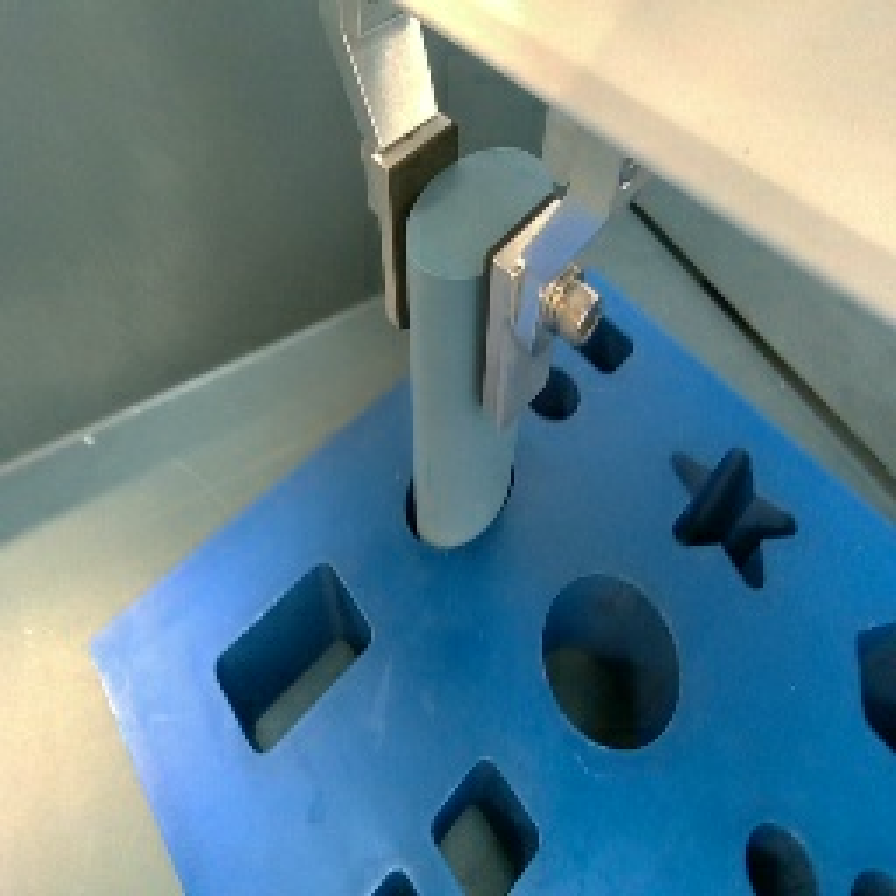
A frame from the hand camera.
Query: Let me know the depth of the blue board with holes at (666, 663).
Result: Around 17.8 cm
